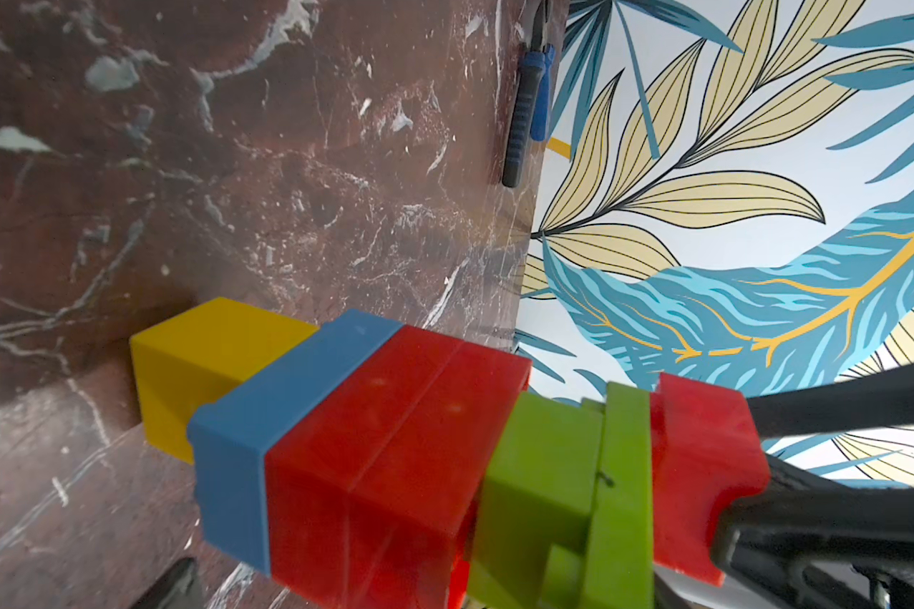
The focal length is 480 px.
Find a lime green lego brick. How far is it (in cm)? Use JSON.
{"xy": [540, 474], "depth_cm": 9.2}
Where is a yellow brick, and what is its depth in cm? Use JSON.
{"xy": [206, 349], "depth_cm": 12.5}
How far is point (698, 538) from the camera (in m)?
0.11
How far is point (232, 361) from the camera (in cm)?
12.1
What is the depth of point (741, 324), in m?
0.65
